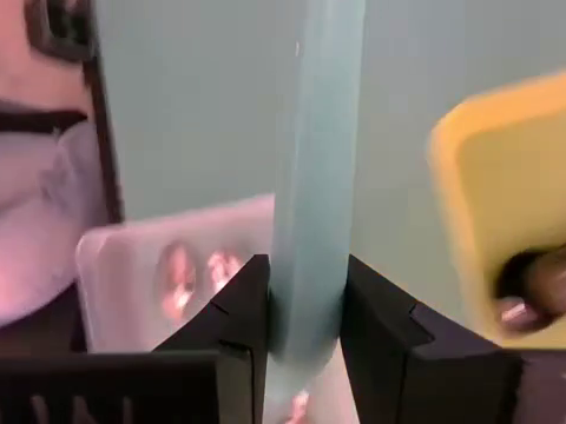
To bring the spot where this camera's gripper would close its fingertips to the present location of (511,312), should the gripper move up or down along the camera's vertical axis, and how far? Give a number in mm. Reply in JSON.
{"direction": "down", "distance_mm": 38}

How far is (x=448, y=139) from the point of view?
0.234m

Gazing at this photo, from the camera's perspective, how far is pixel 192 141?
29.8cm

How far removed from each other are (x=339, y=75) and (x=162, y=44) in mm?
269

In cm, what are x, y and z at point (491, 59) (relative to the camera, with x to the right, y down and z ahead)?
(12.0, -8.8, 22.3)

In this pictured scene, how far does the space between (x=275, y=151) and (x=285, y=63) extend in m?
0.062

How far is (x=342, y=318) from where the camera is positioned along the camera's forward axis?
0.095 metres

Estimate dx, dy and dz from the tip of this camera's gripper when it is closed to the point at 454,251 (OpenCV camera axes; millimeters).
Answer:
(96, 5, 125)

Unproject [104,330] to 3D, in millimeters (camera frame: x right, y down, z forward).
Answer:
(-161, 107, 342)

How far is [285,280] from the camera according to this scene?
86 mm

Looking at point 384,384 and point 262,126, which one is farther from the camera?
point 262,126

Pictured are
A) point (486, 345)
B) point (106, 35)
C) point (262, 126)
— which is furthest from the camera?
point (106, 35)

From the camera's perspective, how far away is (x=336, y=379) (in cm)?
26.4

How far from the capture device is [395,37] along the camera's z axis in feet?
0.792

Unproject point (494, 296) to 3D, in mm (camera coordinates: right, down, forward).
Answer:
(125, 50, 229)

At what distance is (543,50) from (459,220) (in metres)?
0.104

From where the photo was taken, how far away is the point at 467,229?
0.769 ft

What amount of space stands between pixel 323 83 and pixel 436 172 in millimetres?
175

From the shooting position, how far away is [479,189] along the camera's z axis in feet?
0.761

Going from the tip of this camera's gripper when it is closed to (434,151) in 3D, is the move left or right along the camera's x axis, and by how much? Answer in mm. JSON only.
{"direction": "right", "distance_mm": 84}

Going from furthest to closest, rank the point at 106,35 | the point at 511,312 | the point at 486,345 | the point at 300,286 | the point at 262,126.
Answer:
the point at 106,35, the point at 262,126, the point at 511,312, the point at 300,286, the point at 486,345

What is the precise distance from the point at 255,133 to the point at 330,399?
0.638 ft

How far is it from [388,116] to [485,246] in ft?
0.325

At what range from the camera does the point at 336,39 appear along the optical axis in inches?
3.27

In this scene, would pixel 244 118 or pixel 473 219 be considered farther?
pixel 244 118

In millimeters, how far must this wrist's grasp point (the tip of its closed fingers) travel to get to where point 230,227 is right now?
185
